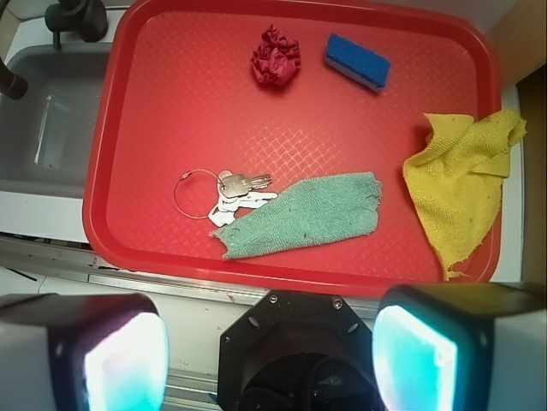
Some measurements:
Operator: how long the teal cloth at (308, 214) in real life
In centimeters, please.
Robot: 17.5
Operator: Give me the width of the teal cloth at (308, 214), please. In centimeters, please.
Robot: 6.6
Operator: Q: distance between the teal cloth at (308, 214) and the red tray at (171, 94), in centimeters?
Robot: 20.7
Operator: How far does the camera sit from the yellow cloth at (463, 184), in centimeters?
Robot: 29.1
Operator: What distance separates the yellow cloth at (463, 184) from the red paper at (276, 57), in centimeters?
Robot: 24.3
